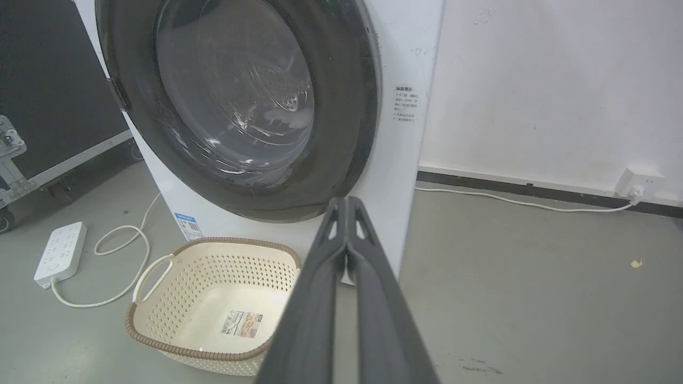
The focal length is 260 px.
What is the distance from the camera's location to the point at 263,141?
0.510 meters

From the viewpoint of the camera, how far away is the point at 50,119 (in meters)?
0.852

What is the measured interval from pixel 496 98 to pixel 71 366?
4.180 feet

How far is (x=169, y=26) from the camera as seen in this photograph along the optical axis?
41.1 centimetres

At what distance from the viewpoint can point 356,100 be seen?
0.320 m

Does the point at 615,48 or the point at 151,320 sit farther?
the point at 615,48

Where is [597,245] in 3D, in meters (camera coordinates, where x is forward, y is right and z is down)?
(0.736, 0.752, 0.160)

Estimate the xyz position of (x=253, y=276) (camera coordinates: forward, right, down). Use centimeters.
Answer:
(64.5, -21.5, 21.1)

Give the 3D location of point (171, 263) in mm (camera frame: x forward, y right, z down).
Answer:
(563, -367, 160)

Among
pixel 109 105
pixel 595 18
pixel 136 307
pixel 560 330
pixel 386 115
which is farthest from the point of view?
pixel 109 105

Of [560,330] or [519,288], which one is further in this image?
[519,288]

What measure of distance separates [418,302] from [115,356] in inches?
27.01

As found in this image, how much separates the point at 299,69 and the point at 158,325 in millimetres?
564

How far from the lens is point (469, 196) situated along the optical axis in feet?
3.131

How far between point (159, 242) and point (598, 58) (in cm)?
136.5

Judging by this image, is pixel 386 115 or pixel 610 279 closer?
pixel 386 115

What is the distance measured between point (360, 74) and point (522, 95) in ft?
2.333

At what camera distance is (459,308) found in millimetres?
615

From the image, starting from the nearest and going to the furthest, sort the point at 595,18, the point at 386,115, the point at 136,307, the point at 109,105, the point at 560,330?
1. the point at 386,115
2. the point at 136,307
3. the point at 560,330
4. the point at 595,18
5. the point at 109,105

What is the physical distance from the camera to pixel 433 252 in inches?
29.64

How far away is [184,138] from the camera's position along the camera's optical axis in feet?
1.672

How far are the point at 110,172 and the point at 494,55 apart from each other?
1629mm

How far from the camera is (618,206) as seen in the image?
83.5 cm
